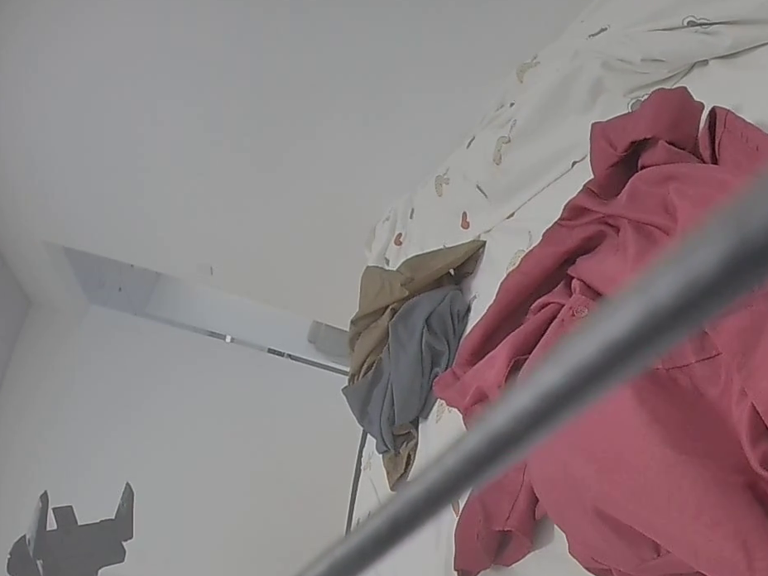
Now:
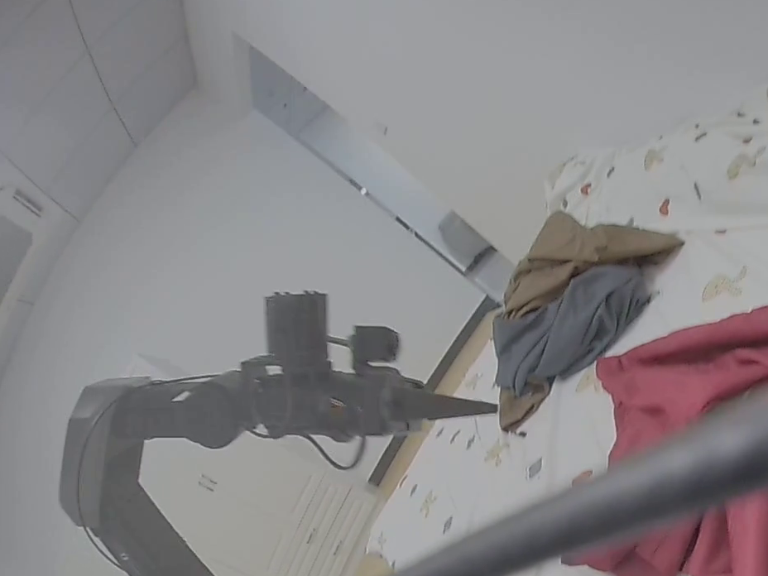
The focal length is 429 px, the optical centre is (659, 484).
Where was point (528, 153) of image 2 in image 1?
[343, 233]
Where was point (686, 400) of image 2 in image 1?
[495, 373]
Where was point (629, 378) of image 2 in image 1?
[462, 383]
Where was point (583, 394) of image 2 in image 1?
[441, 420]
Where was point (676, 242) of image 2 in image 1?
[479, 244]
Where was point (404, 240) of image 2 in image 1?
[276, 366]
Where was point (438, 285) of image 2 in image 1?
[325, 395]
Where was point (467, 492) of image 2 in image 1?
[388, 564]
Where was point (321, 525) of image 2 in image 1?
out of view
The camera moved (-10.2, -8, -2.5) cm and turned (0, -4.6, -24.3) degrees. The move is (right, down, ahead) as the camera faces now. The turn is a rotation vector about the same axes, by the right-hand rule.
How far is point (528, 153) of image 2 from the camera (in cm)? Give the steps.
Same point in image 1: (343, 233)
Lens distortion: too large to triangulate
Depth ≈ 137.7 cm
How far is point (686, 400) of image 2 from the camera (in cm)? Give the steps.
Same point in image 1: (495, 373)
Lens distortion: too large to triangulate
Depth ≈ 46.4 cm
